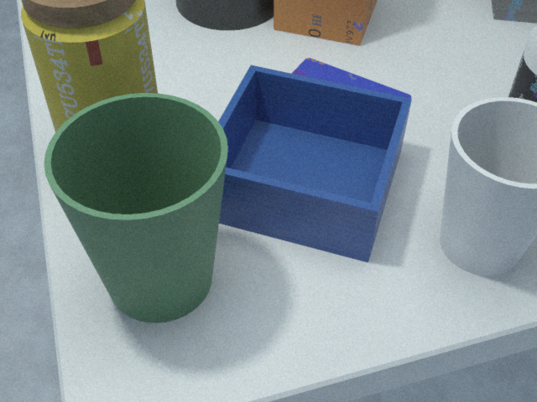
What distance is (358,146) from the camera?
453 millimetres

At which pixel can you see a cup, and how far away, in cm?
(142,177), 36.8 cm

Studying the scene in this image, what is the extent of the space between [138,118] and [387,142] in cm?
17.5

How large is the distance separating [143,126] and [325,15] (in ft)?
0.75

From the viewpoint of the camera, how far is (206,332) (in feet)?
1.19

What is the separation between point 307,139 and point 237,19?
13.8 centimetres

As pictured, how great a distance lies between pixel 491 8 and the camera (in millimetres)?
568

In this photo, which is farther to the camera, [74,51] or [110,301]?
[110,301]

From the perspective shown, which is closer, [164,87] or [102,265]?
[102,265]

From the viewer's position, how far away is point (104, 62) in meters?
0.35

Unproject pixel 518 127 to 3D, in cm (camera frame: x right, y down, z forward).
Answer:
(13.4, -3.9, 37.0)

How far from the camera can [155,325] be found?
1.196ft

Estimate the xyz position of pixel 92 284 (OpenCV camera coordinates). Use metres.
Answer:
(-0.097, 0.046, 0.382)

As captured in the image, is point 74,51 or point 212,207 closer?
point 212,207

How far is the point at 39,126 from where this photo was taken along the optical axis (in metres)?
0.47

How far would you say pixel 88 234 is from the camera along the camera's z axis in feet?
0.99

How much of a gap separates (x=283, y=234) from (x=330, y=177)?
5.7 centimetres

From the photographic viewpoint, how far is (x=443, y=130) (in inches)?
18.44
